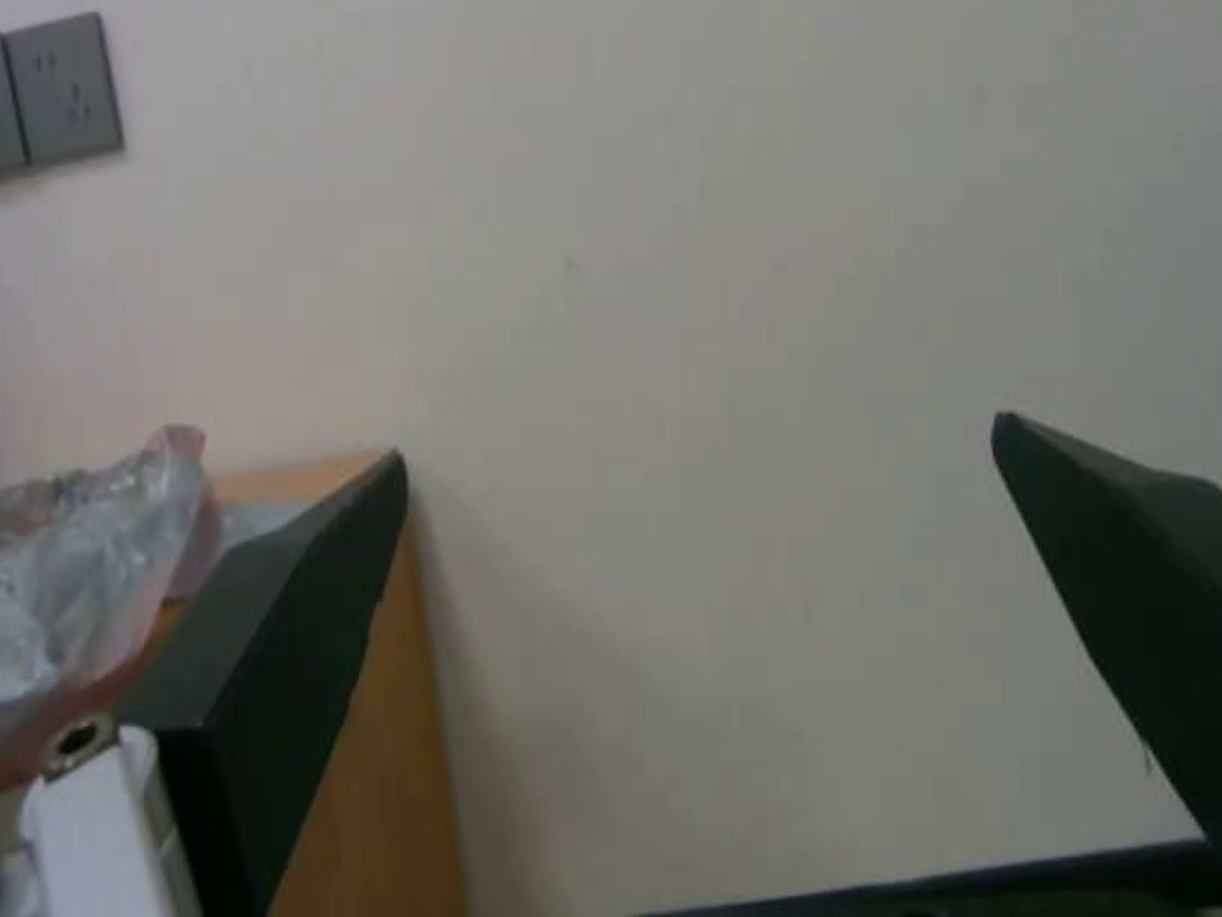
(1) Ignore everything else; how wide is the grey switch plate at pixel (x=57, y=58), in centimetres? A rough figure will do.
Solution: 9 centimetres
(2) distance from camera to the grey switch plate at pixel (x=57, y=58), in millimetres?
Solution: 649 millimetres
